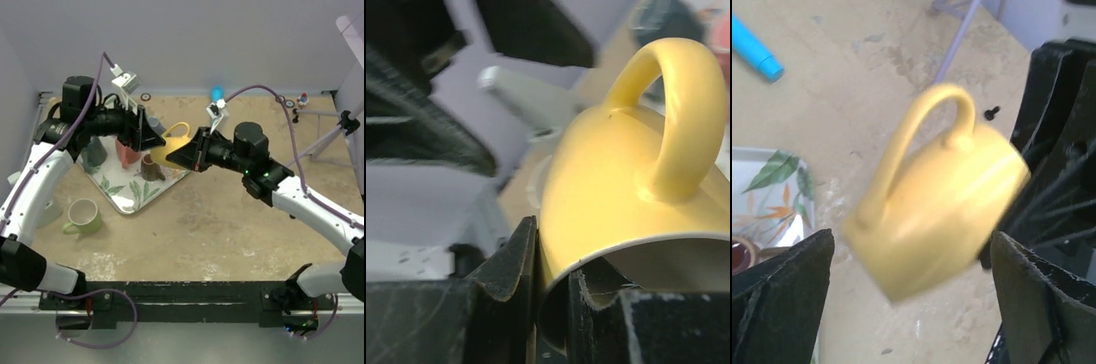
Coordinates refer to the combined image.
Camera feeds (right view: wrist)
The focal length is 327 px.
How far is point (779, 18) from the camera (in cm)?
48.4
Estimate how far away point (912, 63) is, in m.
0.57
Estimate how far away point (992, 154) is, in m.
0.18
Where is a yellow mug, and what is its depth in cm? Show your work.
Position in the image: (937, 221)
Edge pixels: (876, 283), (982, 123)
Size in the image = sqrt((982 - 876)^2 + (283 - 123)^2) = 192 px
True size: about 11.0 cm
Depth = focal length * true size / size in the image = 327 * 11.0 / 192 = 18.7 cm
